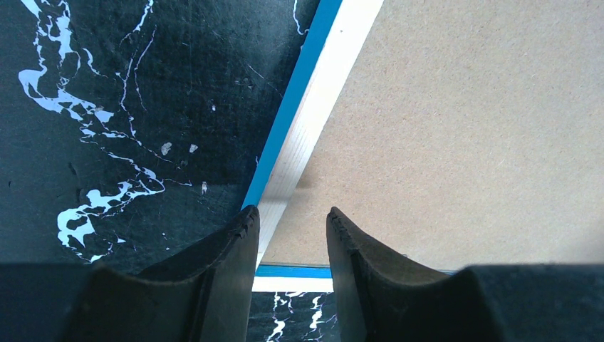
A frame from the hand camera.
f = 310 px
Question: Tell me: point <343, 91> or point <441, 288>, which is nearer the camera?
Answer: Point <441, 288> is closest.

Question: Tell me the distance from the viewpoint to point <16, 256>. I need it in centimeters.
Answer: The camera is 15.5 centimetres from point <16, 256>.

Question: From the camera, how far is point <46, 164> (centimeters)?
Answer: Approximately 13.1 centimetres.

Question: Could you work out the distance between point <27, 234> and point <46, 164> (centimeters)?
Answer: I get 4.6 centimetres.

